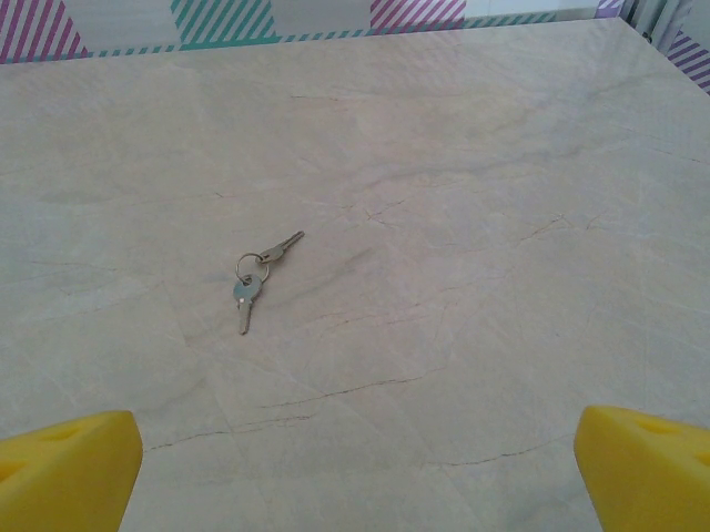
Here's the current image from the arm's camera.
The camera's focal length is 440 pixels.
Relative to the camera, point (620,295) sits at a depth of 190 mm.
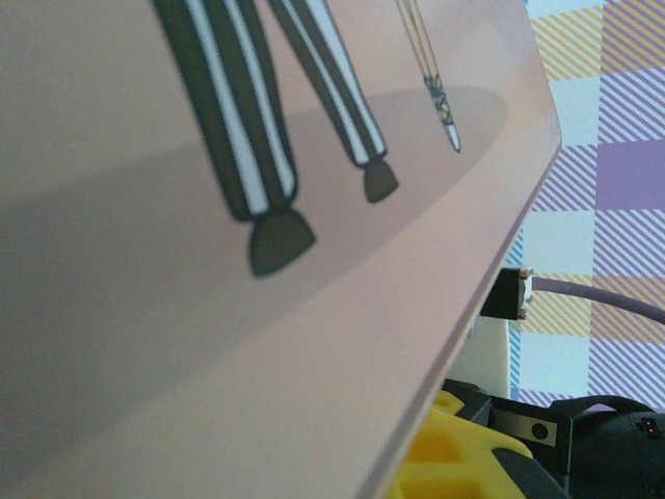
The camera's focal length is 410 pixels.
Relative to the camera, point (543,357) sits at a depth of 583 mm.
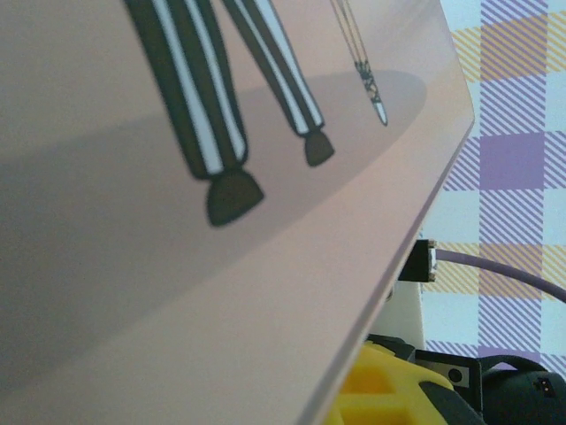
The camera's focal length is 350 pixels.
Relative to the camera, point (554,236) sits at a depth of 532 mm.
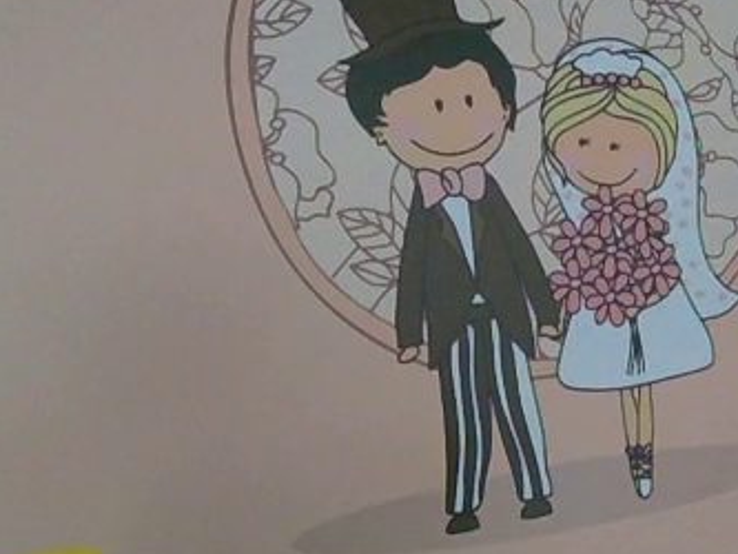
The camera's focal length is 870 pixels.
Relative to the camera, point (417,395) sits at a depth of 160 mm.
